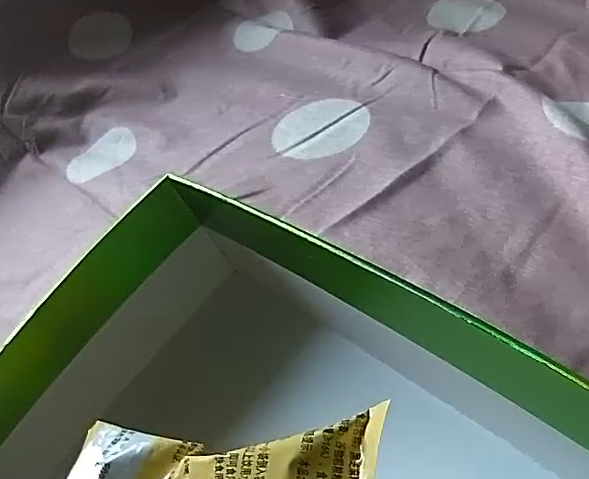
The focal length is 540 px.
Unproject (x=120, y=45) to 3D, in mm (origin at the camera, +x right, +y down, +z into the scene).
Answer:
(-177, -210, 526)

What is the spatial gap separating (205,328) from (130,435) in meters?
0.117

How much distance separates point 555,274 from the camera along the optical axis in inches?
8.91

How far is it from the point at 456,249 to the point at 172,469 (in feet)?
0.564

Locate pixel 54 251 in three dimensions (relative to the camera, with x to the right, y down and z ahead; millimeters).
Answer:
(-177, 3, 377)

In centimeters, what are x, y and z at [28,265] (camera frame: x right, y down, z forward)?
(-20.2, 1.2, 38.1)

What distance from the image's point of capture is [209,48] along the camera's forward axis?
0.505m

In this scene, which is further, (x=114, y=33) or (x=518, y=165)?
(x=114, y=33)

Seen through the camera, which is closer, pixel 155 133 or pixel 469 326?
pixel 469 326

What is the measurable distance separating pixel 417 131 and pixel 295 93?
115 millimetres

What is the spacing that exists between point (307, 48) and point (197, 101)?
10.1 centimetres

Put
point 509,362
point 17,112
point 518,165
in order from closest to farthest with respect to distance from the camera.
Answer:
1. point 509,362
2. point 518,165
3. point 17,112

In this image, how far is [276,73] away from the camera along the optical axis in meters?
0.434

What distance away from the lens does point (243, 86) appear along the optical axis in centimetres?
44.1

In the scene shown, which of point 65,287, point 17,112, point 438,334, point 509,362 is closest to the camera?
point 509,362

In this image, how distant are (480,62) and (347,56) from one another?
0.341ft

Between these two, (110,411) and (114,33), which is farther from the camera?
(114,33)

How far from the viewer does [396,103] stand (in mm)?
351

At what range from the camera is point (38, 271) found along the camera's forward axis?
0.370 m

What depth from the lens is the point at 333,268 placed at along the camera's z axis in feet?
0.604

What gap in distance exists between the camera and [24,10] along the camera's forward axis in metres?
0.509

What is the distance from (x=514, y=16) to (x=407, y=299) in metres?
0.347

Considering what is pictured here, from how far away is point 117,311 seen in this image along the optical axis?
24.7cm
